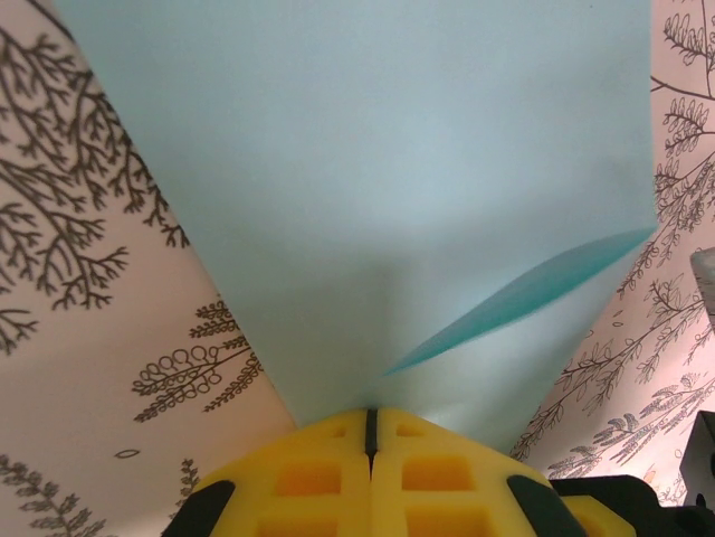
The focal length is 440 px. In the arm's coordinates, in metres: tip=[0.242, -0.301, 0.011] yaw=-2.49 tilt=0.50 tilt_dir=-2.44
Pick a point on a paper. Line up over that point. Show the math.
Paper: at (365, 162)
Where the gripper would land: (368, 426)
Offset right in the image ≈ 0.000 m
Offset up in the image ≈ 0.056 m
Image right, in the arm's axes = (cos(yaw), sin(yaw)) = (cos(-2.49), sin(-2.49)) = (-0.795, -0.606)
Image up, in the arm's axes = (-sin(yaw), cos(yaw)) = (0.606, -0.795)
Move = offset right × image right + offset up × image up = 0.000 × (-0.795, -0.606) + 0.056 × (0.606, -0.795) = (0.034, -0.045) m
Target = tip + move = (0.242, -0.301) + (0.034, -0.045) = (0.276, -0.346) m
Distance to move = √(0.034² + (-0.045)²) = 0.056 m
Lined up before the move (within 0.02 m)? 0.056 ≥ 0.02, so no
